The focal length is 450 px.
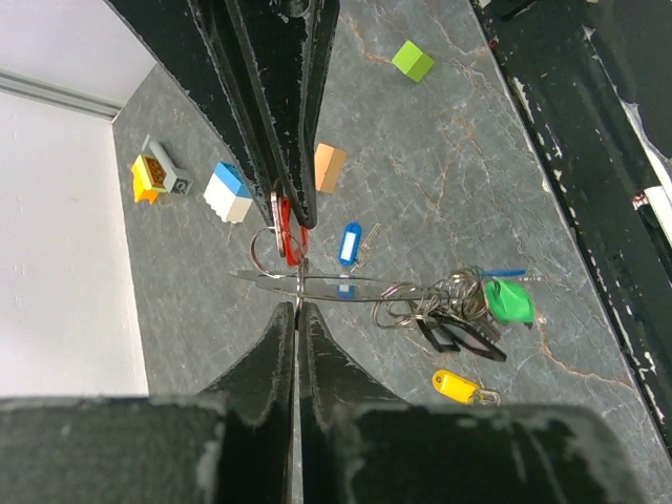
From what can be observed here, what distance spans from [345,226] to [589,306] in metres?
0.246

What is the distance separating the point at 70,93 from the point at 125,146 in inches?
5.99

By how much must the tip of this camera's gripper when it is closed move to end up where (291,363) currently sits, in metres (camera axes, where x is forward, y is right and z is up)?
(-0.054, 0.004, -0.004)

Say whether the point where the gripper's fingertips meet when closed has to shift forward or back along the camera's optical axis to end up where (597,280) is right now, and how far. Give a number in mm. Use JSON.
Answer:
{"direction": "forward", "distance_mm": 208}

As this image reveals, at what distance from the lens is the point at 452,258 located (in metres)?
0.431

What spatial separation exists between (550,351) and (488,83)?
0.237 meters

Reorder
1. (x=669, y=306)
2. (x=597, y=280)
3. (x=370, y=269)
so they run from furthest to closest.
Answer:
1. (x=370, y=269)
2. (x=597, y=280)
3. (x=669, y=306)

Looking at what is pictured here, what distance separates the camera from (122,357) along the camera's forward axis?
0.787 meters

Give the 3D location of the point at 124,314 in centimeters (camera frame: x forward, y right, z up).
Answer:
(81.8, -39.5, -11.6)

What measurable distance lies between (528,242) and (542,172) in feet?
0.190

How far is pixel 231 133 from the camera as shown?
120 millimetres

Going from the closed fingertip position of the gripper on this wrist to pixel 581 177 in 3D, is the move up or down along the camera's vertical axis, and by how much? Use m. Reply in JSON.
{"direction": "up", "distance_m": 0.077}

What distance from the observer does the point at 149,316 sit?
77.7 cm

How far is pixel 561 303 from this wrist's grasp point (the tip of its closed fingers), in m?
0.294

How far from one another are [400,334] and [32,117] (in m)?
0.801

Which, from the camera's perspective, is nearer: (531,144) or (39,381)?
(531,144)

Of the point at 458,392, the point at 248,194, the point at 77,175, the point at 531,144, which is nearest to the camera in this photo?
the point at 531,144

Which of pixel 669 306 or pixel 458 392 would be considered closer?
pixel 669 306

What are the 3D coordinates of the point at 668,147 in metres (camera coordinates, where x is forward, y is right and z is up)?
(0.333, 0.232, 0.073)

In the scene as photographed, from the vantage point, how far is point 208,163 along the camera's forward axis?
2.246 feet

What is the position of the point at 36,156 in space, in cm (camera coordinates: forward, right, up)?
(79.0, -55.1, 17.5)

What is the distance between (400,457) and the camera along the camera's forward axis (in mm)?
31

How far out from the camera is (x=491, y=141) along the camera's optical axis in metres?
0.412

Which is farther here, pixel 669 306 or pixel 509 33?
pixel 509 33

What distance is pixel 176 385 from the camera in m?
0.711

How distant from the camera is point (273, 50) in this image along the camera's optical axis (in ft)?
0.338

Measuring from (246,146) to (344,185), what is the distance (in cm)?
39.5
